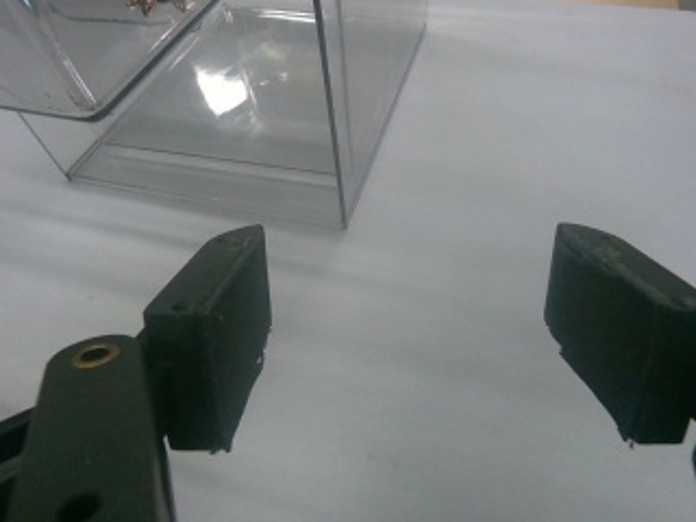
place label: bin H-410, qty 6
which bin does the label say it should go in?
it should go in bin H-410.
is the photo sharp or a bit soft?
soft
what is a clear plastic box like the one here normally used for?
storing or displaying things
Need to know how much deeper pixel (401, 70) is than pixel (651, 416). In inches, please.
approximately 7.7 inches
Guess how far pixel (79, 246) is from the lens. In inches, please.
approximately 9.0 inches
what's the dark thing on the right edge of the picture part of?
gripper
